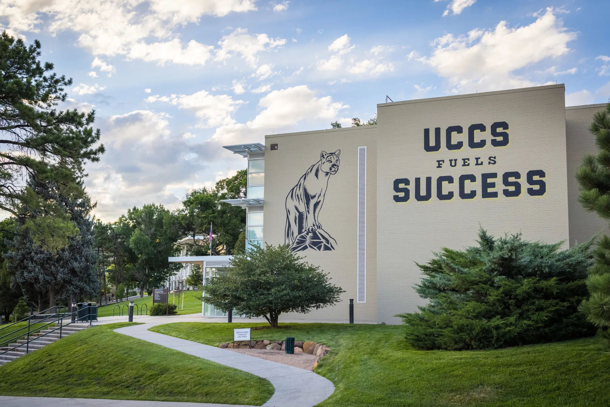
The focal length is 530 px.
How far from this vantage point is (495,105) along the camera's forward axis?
2184 cm

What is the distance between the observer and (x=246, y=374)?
12.9m

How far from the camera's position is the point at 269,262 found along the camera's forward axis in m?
19.5

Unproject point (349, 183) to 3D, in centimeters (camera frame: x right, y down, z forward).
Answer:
(223, -98, 2608)

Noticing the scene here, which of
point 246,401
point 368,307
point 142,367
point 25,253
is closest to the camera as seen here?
point 246,401

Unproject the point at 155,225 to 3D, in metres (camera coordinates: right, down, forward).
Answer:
(-18.64, 2.79, 65.50)

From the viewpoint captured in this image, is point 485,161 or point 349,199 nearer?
point 485,161

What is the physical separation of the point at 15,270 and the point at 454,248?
97.2 feet

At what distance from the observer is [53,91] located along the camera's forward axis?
1836 centimetres

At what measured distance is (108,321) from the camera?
1043 inches

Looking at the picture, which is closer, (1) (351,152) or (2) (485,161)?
(2) (485,161)

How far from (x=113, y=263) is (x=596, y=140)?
67.9 m

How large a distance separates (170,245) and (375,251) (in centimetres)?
4364

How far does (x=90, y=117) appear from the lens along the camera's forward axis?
753 inches

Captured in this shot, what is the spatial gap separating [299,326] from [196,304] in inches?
1433

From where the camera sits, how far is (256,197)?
2875cm

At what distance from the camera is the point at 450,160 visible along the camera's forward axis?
72.8 feet

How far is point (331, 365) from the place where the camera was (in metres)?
13.6

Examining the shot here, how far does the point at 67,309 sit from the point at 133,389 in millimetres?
31302

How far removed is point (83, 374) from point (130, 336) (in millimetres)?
3583

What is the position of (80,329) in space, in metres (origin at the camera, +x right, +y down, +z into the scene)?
(-10.07, 5.65, 23.59)

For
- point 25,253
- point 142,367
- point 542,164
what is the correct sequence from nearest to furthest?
point 142,367 → point 542,164 → point 25,253

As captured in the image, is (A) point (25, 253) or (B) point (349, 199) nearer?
(B) point (349, 199)
